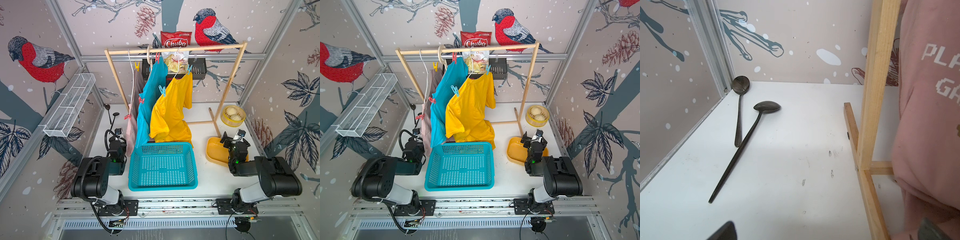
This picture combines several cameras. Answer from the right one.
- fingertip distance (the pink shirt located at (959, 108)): 5.2 in.
